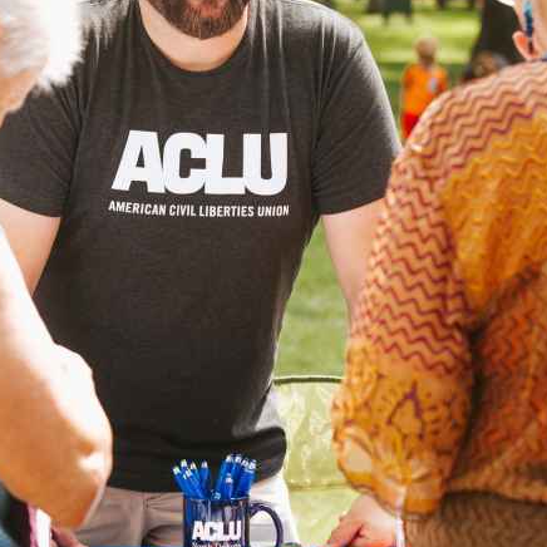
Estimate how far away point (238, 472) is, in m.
2.78
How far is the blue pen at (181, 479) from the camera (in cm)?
280.9
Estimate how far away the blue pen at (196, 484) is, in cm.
279.9
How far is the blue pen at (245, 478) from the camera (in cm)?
278.1
